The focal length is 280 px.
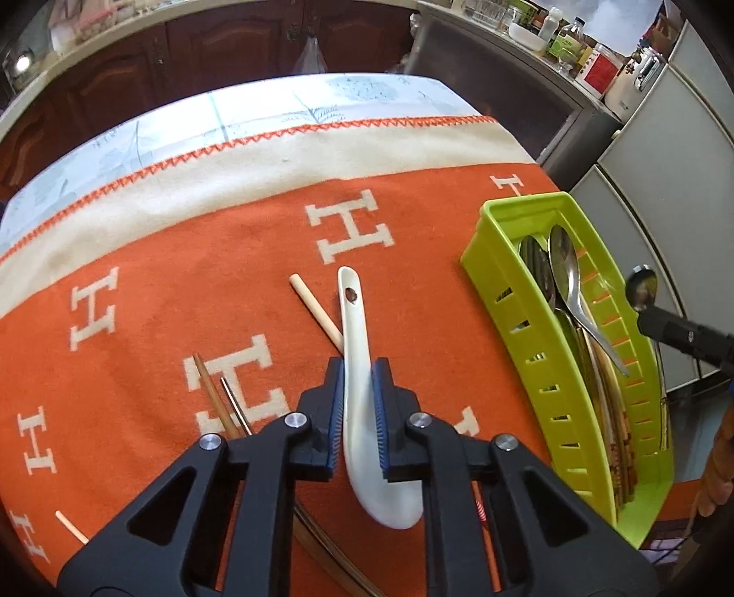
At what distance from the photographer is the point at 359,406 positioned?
115 millimetres

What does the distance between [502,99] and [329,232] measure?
678mm

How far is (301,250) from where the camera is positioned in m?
0.157

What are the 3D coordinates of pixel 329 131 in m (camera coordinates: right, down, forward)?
(-0.026, -0.132, 0.210)

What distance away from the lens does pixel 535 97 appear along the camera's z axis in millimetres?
442

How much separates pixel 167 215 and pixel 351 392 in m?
0.157

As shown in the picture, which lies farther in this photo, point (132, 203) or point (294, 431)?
point (132, 203)

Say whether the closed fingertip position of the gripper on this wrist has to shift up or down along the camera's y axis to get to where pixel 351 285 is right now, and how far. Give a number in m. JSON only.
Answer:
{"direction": "up", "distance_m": 0.036}

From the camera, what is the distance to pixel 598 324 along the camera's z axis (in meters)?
0.170

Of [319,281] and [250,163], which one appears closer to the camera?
[319,281]

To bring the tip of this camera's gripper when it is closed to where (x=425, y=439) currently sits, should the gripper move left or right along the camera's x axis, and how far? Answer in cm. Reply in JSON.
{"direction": "right", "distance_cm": 1.9}

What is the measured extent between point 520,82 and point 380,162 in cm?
59.0

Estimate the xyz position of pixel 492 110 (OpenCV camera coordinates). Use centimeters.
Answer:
(34.1, -45.6, 56.3)

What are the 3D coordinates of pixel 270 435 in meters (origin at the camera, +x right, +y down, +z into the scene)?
(-0.026, 0.042, 0.071)

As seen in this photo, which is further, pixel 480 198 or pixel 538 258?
pixel 480 198

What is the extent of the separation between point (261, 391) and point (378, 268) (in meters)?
0.092

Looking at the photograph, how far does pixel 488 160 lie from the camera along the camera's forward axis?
24.1 centimetres

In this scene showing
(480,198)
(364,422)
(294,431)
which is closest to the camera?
(294,431)

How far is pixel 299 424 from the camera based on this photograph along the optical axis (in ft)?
0.249

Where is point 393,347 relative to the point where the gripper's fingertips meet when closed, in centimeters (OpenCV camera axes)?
(1.8, -0.4, 1.2)

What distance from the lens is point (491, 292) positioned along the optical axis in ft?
0.512

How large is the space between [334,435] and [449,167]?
0.223 m

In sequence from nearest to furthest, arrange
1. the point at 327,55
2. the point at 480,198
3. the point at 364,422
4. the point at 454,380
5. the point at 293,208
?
the point at 364,422 → the point at 454,380 → the point at 293,208 → the point at 480,198 → the point at 327,55

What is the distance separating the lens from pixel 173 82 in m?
0.464

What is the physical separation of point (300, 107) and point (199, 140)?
0.339ft

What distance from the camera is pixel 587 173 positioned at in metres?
0.429

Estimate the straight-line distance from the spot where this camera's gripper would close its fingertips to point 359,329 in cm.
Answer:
1.6
